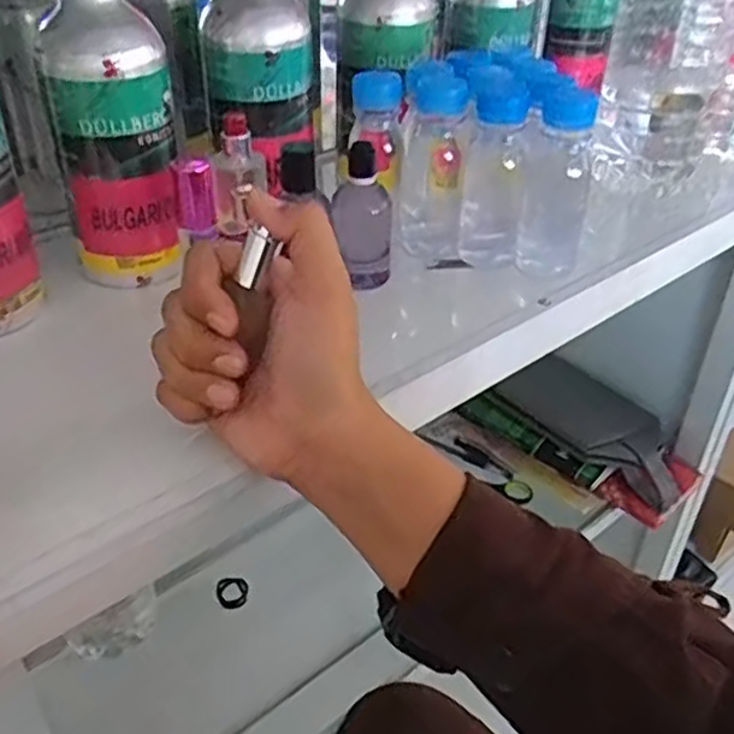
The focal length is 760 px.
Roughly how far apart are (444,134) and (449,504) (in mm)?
255

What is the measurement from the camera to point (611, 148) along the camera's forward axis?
62.3cm

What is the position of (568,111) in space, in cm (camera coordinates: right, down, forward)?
(12.0, -15.2, 45.5)

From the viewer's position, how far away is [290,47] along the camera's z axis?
1.587ft

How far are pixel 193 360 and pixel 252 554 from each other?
0.45 m

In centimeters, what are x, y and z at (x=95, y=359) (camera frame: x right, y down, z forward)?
(-17.7, -0.5, 49.8)

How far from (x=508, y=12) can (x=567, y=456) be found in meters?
0.46

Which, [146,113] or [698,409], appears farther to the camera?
[698,409]

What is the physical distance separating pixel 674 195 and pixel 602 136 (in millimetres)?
76

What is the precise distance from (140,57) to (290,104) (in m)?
0.11

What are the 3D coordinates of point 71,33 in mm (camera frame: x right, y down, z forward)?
(-161, -182, 415)

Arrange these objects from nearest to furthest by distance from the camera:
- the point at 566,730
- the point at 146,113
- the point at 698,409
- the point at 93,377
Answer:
1. the point at 566,730
2. the point at 146,113
3. the point at 93,377
4. the point at 698,409

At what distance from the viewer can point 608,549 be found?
109.1 centimetres

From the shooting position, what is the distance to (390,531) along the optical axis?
342mm

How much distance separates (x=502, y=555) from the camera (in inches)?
13.75

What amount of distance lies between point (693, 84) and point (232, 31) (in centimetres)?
36.7

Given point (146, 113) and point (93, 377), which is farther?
point (93, 377)

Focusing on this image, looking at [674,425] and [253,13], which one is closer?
[253,13]

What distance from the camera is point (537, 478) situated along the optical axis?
856 millimetres

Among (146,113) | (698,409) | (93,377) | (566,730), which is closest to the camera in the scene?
(566,730)

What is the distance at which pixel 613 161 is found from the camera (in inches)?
24.65

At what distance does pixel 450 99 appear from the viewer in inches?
18.46

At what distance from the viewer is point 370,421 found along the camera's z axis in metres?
0.34
